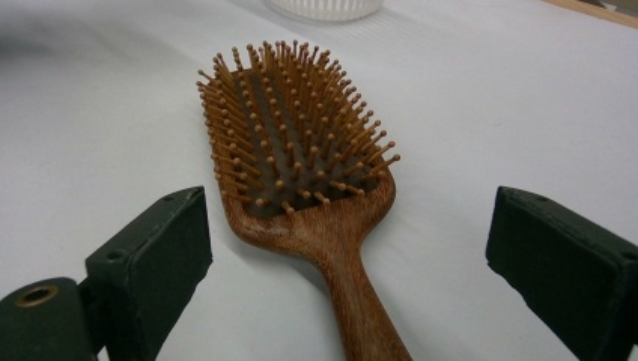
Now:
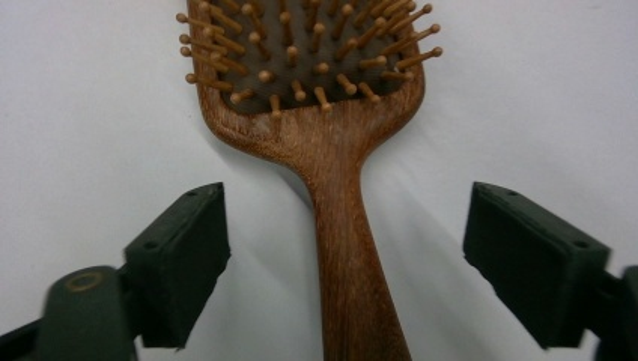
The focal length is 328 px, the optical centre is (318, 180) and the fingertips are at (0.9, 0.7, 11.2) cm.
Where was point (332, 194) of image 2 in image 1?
[341, 269]
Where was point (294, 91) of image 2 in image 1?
[300, 194]
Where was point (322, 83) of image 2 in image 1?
[319, 188]
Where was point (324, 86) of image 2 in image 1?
[321, 190]
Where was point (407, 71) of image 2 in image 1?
[379, 171]
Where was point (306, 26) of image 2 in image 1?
[302, 152]
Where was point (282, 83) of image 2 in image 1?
[290, 192]
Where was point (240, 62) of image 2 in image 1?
[257, 180]
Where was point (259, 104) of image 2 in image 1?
[273, 209]
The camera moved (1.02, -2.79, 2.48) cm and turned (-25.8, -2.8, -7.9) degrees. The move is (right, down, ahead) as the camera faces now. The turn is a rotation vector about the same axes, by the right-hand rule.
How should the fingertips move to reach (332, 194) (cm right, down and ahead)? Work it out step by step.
Match in image 1: (341, 269)
Lens distortion: small
With the camera's turn undone = (341, 269) rotated by (25.8, 2.8, 7.9) degrees = (355, 122)
Shift in y = 122 - 194 = -72 px
Pixels from centre = 122 - 180 = -58 px
Depth = (focal length * move down - pixels from centre * move ahead) / shift = (328 * (-2.79) - (-58) * 2.48) / (-72) = (-915.12 - (-143.84)) / (-72) = -771.28 / (-72) = 10.7 cm
Right of the camera = (x - centre x) * depth / focal length = (332 - 318) * 10.7 / 328 = 0.5 cm
Down from the camera = (y - centre y) * depth / focal length = (194 - 180) * 10.7 / 328 = 0.5 cm
From the fingertips = (right, down, depth) - fingertips = (0.5, 0.5, 10.7) - (0.9, 0.7, 11.2) = (-0.4, -0.2, -0.5) cm
Between the fingers? yes
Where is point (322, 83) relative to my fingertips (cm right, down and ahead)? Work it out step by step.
Match in image 1: (319, 188)
Lens distortion: small
With the camera's turn undone = (319, 188) rotated by (25.8, 2.8, 7.9) degrees = (346, 33)
Shift in y = 33 - 83 = -50 px
Pixels from centre = 33 - 180 = -147 px
Depth = (focal length * move down - pixels from centre * move ahead) / shift = (328 * (-2.79) - (-147) * 2.48) / (-50) = (-915.12 - (-364.56)) / (-50) = -550.56 / (-50) = 11.0 cm
Right of the camera = (x - centre x) * depth / focal length = (322 - 318) * 11.0 / 328 = 0.1 cm
Down from the camera = (y - centre y) * depth / focal length = (83 - 180) * 11.0 / 328 = -3.3 cm
From the fingertips = (right, down, depth) - fingertips = (0.1, -3.3, 11.0) - (0.9, 0.7, 11.2) = (-0.8, -4.0, -0.2) cm
Between the fingers? no
